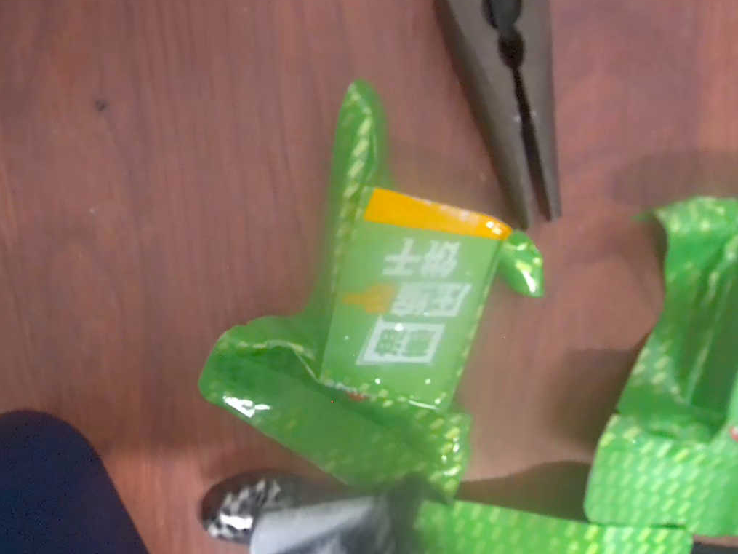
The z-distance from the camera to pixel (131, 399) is 0.123m.
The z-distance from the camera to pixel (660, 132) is 0.131m.
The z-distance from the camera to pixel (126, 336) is 0.123m.
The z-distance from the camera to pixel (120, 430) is 0.123m.
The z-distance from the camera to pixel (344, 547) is 0.104m.
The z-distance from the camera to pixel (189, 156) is 0.123m.
